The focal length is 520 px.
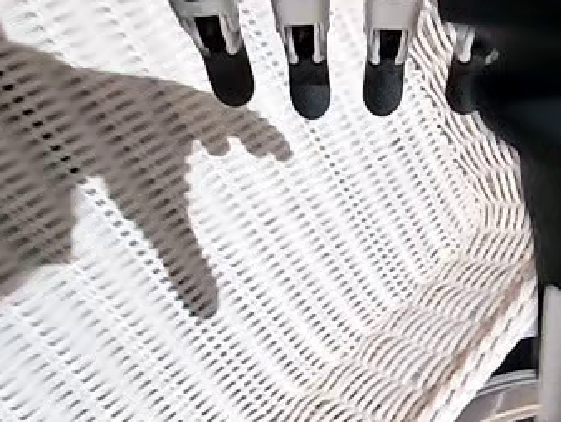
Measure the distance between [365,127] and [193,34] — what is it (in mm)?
156

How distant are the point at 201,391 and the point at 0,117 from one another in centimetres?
13.6

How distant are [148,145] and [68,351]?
89 mm

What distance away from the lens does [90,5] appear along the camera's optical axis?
216mm

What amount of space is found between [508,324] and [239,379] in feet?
0.442

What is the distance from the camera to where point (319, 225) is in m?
0.261

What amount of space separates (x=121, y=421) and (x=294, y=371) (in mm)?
81

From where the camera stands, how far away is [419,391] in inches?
9.38

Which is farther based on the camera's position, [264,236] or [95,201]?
[264,236]

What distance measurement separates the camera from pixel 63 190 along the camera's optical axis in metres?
0.211

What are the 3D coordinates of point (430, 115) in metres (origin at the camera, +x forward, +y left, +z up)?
(0.292, -0.085, 0.054)

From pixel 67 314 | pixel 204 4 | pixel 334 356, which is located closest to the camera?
pixel 204 4

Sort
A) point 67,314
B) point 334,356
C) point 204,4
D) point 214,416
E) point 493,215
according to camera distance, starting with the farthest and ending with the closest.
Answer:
point 493,215 → point 334,356 → point 214,416 → point 67,314 → point 204,4

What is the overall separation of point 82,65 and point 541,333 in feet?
0.644

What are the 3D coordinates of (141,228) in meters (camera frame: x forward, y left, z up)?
(0.224, 0.058, -0.008)

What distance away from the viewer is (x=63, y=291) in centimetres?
21.1

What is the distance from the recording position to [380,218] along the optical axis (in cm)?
27.7

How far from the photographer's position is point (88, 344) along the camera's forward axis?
21.5cm

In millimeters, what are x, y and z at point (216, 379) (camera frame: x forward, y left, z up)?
(236, 29, -77)

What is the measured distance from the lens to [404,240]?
0.283m

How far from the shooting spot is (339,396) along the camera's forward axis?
0.251 meters

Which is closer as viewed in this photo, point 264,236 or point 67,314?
point 67,314

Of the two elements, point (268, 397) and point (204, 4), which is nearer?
point (204, 4)
